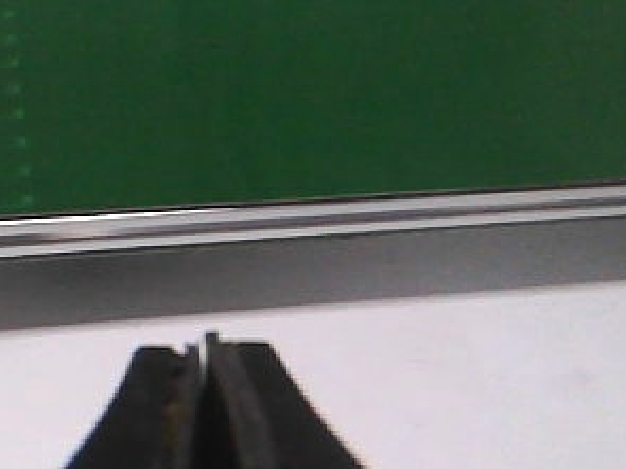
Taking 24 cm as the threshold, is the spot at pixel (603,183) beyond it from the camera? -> yes
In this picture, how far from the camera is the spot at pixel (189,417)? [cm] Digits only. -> 10.4
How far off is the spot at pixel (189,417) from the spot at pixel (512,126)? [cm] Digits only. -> 35.5
